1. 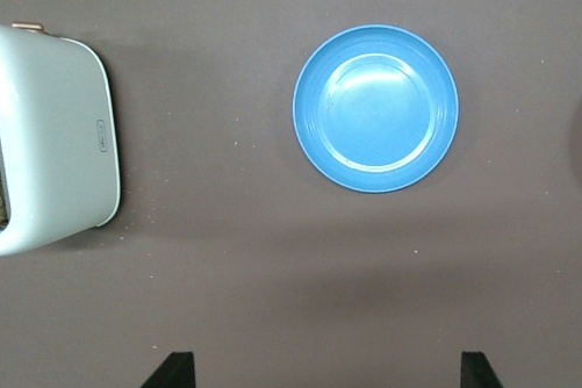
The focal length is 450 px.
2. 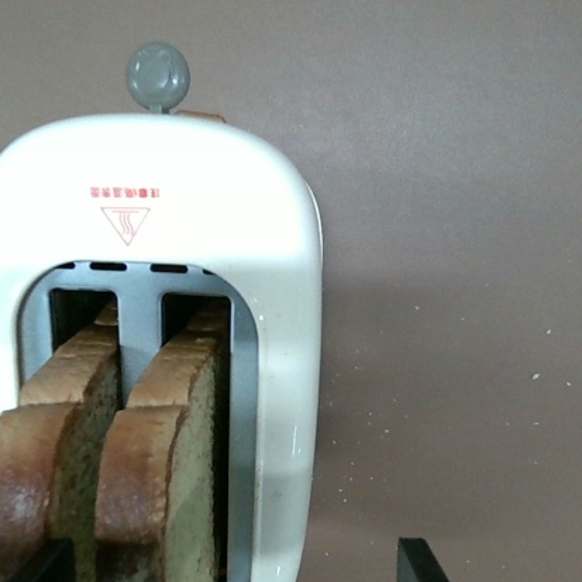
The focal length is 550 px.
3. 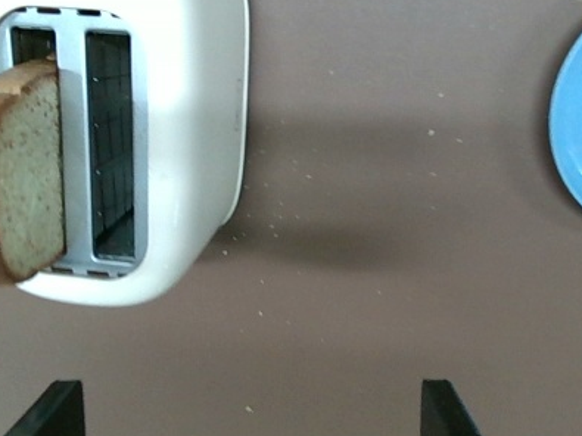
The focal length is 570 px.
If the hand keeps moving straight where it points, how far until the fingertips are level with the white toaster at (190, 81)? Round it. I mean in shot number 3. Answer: 6 in more.
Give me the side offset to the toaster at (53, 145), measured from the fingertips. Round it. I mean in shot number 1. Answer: Estimate: 12 in left.
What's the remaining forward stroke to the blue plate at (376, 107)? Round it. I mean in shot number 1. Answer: 16 in in the pointing direction.
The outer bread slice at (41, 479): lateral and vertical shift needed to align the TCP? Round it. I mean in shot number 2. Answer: It needs 2 in left and 1 in up.
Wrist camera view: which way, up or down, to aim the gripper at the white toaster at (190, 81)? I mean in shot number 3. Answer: Go up to aim at the white toaster at (190, 81).
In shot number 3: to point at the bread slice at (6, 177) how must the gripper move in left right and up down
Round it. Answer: 5 in left and 2 in up should do it.
